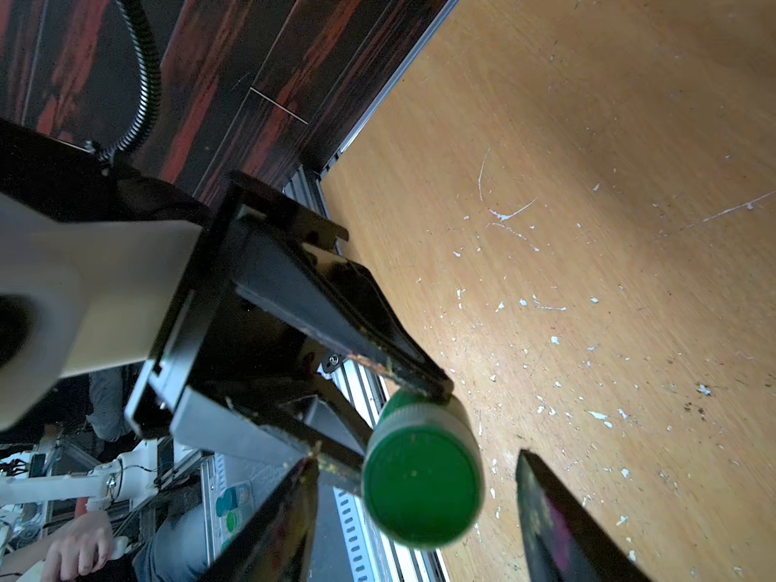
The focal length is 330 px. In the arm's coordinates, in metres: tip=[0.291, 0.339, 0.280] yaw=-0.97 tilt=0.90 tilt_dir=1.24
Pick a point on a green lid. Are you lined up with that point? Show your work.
Green lid: pixel (420, 477)
Going straight down, the gripper lands at: (410, 474)
Gap right in the image ≈ 0.011 m
Gap up in the image ≈ 0.003 m
Image right, in the arm's axes = (cos(yaw), sin(yaw)) = (cos(-0.97), sin(-0.97)) = (0.565, -0.825)
Image up, in the arm's axes = (-sin(yaw), cos(yaw)) = (0.825, 0.565)
Move = gap right × image right + gap up × image up = 0.011 × (0.565, -0.825) + 0.003 × (0.825, 0.565) = (0.009, -0.007) m
New position = tip + move = (0.291, 0.339) + (0.009, -0.007) = (0.300, 0.332) m
Distance to move = √(0.009² + (-0.007)²) = 0.011 m
Lined up (within 0.02 m)? 0.011 < 0.02, so yes
